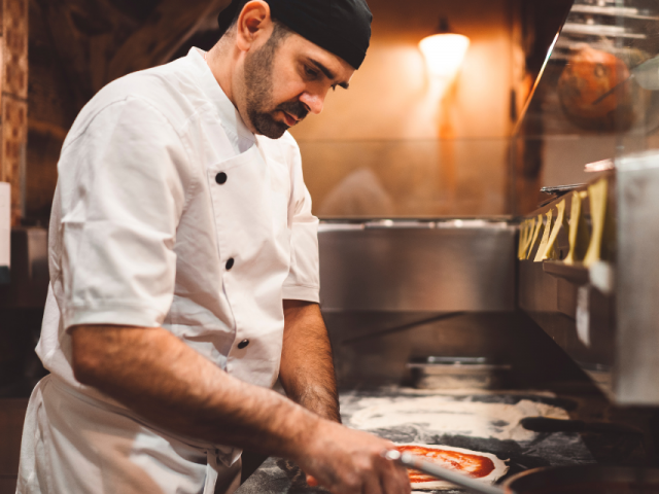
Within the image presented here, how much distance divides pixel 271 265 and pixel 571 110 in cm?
113

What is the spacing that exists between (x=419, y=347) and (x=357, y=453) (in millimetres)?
1476

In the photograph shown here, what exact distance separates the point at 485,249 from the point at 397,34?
115 centimetres

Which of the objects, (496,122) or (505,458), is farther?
(496,122)

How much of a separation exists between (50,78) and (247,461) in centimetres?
171

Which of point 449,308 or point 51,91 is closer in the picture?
point 449,308

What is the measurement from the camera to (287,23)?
1.06 metres

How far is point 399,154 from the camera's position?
107 inches

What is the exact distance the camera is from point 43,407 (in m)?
1.20

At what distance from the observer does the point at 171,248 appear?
98cm

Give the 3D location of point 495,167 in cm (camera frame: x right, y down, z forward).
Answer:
(70, -34, 266)

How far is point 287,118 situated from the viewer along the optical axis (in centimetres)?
114

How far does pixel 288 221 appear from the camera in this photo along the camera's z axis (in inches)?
56.9

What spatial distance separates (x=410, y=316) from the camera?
2.33 meters

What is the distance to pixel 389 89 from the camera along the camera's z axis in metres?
2.74

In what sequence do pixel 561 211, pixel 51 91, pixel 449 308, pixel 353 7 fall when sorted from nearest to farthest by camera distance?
pixel 561 211 < pixel 353 7 < pixel 449 308 < pixel 51 91

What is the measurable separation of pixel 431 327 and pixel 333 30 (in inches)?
57.7

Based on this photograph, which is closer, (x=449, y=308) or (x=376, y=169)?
(x=449, y=308)

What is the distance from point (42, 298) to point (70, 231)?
4.30 ft

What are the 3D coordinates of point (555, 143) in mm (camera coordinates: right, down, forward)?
(887, -406, 2472)

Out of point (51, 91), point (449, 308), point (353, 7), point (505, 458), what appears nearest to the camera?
point (353, 7)

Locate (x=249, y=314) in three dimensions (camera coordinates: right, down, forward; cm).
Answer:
(-14, 12, 115)

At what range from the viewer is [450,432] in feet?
5.31
